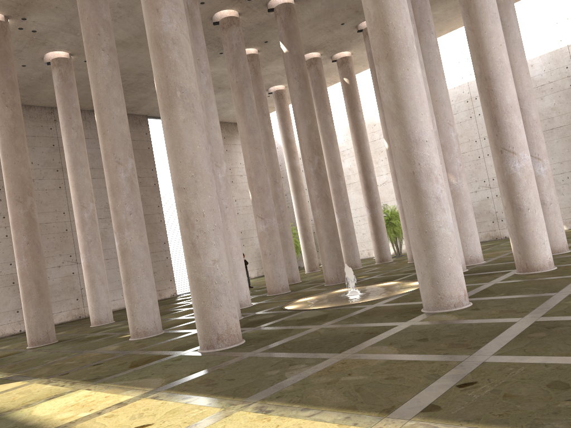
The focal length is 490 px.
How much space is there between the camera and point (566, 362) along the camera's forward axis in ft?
15.6

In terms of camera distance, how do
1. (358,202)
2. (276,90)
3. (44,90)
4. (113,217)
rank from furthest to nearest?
(358,202), (276,90), (44,90), (113,217)

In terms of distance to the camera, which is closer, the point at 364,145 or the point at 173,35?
the point at 173,35

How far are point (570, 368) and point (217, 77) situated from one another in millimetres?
22410

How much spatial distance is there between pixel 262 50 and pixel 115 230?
1290 centimetres

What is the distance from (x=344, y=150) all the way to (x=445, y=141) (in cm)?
1541

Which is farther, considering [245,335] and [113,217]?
[113,217]

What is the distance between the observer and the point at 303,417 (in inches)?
181

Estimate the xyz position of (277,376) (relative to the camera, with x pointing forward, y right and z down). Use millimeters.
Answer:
(6230, -95, 2048)

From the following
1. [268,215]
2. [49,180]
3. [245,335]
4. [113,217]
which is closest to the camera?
[245,335]

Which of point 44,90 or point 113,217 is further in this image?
point 44,90

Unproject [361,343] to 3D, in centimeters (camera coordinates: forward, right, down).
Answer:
(722, 111, 189)

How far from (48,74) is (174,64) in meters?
14.4

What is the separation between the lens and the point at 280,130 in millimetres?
27620

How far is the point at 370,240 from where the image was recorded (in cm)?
3008

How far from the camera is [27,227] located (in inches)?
597

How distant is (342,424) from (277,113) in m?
24.6

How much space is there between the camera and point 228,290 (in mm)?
9037

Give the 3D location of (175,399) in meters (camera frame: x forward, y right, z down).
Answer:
(6.04, -1.35, 2.27)

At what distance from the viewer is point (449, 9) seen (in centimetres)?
2163

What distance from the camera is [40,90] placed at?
875 inches

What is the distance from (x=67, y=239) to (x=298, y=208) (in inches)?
465

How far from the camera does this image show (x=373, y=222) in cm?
2386
